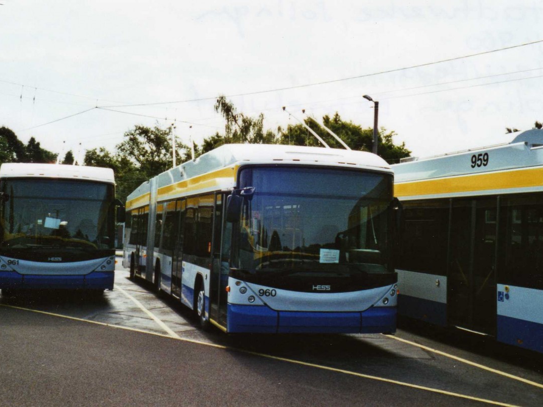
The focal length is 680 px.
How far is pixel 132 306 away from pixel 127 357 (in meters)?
6.08

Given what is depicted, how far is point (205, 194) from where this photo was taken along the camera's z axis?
457 inches

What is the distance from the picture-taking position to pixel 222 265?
10.1 meters

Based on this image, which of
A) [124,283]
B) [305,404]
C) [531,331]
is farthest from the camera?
[124,283]

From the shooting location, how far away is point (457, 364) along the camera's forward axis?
9094mm

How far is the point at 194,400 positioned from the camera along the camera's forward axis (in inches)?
259

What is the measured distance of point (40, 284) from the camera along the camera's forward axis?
13858mm

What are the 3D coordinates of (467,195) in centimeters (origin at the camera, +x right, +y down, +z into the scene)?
(299, -12, 1037)

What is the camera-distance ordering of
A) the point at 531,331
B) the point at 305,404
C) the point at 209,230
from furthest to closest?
1. the point at 209,230
2. the point at 531,331
3. the point at 305,404

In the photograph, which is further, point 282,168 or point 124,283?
point 124,283

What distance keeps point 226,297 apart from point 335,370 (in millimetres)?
2094

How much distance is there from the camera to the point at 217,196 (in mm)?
10730

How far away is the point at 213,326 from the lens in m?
11.6

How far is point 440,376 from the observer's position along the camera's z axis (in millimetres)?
8275

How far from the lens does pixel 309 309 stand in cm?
911

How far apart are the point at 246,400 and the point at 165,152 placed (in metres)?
62.6

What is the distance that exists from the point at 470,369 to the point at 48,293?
1186 cm

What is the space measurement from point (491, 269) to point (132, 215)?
15438 millimetres

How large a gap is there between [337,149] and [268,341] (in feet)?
10.6

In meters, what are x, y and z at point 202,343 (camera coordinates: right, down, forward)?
(-1.03, 2.10, 10.13)

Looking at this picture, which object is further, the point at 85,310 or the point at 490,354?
the point at 85,310

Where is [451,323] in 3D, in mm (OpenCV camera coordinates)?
(2795, 1867, 10544)
